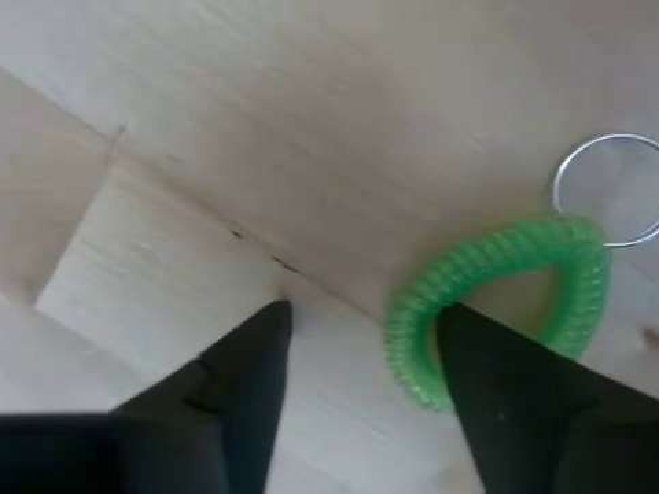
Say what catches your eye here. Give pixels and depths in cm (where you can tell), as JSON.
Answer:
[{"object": "coil", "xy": [411, 349], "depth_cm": 10.7}, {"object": "metal ring", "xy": [615, 191]}]

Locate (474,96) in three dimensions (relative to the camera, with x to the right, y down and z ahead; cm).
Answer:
(3.0, -3.1, 9.2)

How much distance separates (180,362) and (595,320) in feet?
0.326

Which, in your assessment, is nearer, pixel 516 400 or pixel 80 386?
pixel 516 400

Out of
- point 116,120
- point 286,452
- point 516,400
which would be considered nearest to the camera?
point 516,400

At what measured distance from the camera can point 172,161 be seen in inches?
3.76

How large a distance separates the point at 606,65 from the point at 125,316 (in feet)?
0.391

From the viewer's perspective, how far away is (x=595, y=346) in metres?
0.109

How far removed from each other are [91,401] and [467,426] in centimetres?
9.2

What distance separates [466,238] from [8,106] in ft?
0.335

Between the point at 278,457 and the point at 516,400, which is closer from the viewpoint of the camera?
the point at 516,400

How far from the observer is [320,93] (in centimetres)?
9.1

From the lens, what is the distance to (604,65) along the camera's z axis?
0.090 meters

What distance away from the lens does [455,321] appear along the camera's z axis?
0.314 feet

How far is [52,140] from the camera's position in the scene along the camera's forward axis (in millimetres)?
94

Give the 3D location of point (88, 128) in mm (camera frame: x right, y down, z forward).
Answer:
(-51, -25, 93)

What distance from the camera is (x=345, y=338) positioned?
4.27 inches

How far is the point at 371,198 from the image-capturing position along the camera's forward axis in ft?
0.321
